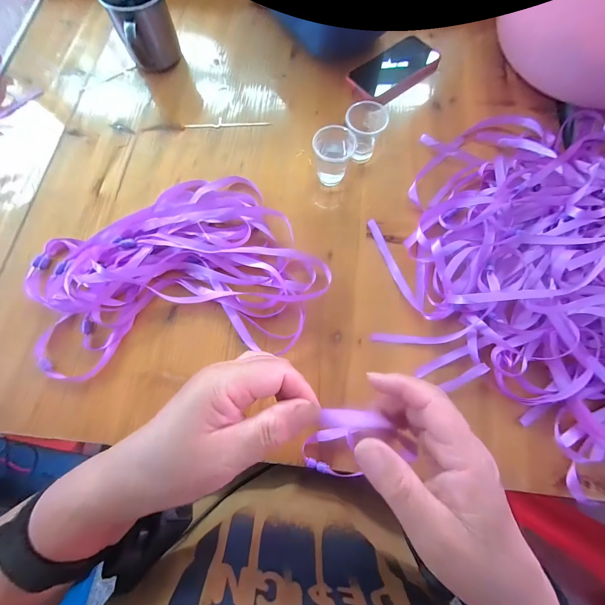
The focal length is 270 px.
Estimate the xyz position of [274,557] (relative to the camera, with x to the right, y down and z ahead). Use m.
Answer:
(-0.023, 0.206, 0.221)

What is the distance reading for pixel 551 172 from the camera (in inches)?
13.03

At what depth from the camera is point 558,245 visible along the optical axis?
0.289 meters

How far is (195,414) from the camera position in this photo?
147mm

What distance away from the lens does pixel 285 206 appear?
0.357 m

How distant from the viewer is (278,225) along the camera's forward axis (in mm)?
350

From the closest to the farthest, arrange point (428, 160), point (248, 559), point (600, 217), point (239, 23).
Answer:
point (248, 559) < point (600, 217) < point (428, 160) < point (239, 23)

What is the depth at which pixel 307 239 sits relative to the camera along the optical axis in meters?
0.344

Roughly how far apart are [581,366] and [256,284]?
350mm

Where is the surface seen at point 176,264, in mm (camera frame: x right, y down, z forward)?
(-150, -45, 324)

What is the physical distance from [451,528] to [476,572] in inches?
1.10

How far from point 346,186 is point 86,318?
1.160ft

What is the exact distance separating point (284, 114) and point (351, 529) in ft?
1.666

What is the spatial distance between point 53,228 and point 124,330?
0.583ft

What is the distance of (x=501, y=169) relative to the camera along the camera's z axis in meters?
0.333

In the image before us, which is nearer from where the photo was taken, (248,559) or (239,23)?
(248,559)

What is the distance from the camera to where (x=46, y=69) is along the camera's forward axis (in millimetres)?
429

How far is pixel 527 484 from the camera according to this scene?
0.262 m

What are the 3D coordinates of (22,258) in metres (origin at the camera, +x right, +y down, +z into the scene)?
(-0.346, -0.054, 0.338)

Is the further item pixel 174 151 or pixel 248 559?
pixel 174 151

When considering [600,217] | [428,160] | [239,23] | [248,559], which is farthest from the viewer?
[239,23]

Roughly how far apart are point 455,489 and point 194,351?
26.2 centimetres

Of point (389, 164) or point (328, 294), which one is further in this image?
point (389, 164)
